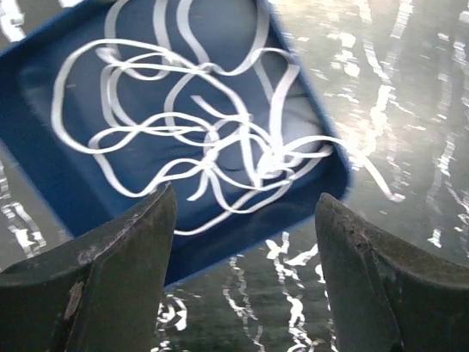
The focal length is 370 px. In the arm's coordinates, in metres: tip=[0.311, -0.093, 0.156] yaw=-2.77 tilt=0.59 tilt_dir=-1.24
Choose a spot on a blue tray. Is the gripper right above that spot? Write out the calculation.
Blue tray: pixel (12, 83)
Going straight down, the gripper lands at: (239, 121)
Gap right in the image ≈ -0.161 m
Gap up in the image ≈ 0.030 m
Image right, in the arm's axes = (cos(yaw), sin(yaw)) = (cos(-2.77), sin(-2.77)) = (-0.932, -0.363)
Image up, in the arm's axes = (-sin(yaw), cos(yaw)) = (0.363, -0.932)
Move = gap right × image right + gap up × image up = -0.161 × (-0.932, -0.363) + 0.030 × (0.363, -0.932) = (0.161, 0.030) m
New position = tip + move = (0.311, -0.093) + (0.161, 0.030) = (0.472, -0.063) m
Distance to move = √(0.161² + 0.030²) = 0.164 m
Lined up (within 0.02 m)? 0.164 ≥ 0.02, so no
